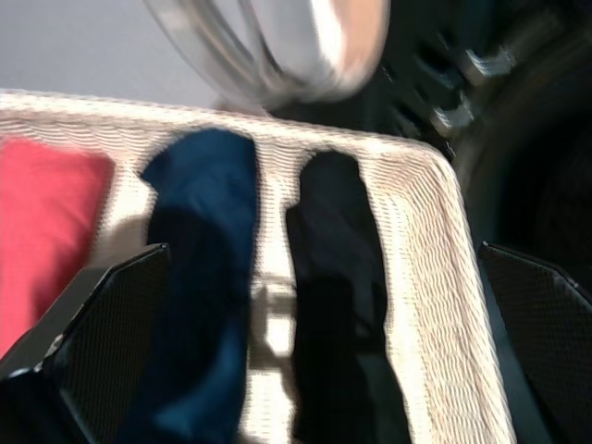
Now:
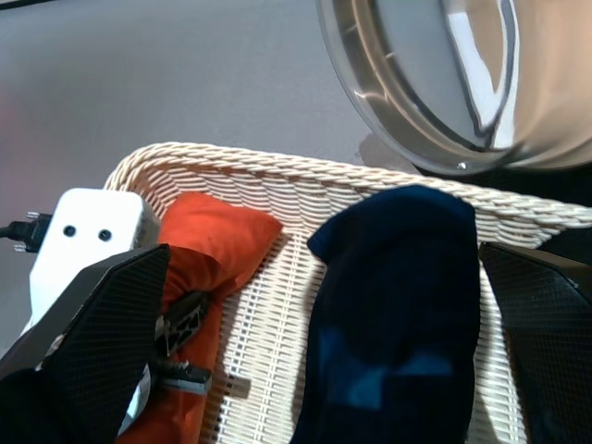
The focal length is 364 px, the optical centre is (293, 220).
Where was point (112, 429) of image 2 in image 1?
on the gripper
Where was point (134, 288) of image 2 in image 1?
on the gripper
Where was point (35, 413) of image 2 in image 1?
on the gripper
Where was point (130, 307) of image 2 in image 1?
on the gripper
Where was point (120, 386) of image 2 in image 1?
on the gripper
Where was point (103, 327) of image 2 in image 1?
on the gripper
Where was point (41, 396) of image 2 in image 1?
on the gripper
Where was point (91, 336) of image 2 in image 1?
on the gripper
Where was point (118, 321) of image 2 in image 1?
on the gripper
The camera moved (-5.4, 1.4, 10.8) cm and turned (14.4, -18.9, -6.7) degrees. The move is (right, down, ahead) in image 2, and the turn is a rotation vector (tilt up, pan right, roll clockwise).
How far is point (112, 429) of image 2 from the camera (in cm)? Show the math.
Match in image 1: it moves with the camera, so can't triangulate
Depth: about 7.3 cm
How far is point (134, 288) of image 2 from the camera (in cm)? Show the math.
Match in image 1: it moves with the camera, so can't triangulate
Depth: about 8.4 cm
